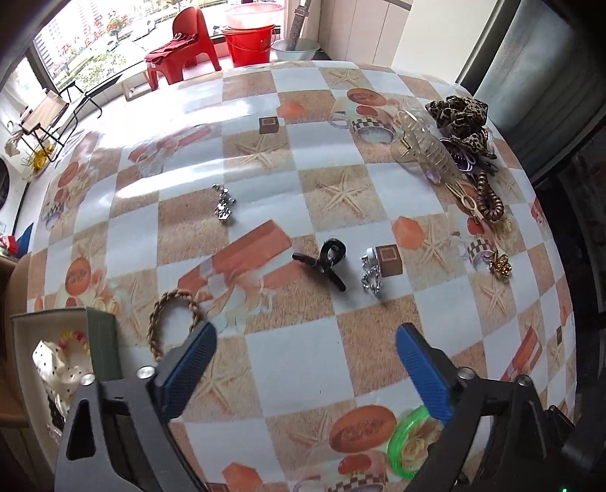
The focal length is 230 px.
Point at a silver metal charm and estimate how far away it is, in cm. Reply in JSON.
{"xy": [371, 279], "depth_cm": 17.1}
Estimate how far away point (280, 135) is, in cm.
21.0
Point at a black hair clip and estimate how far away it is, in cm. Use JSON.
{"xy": [333, 250], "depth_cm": 16.1}
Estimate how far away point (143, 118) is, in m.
0.211
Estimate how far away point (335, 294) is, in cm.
16.8
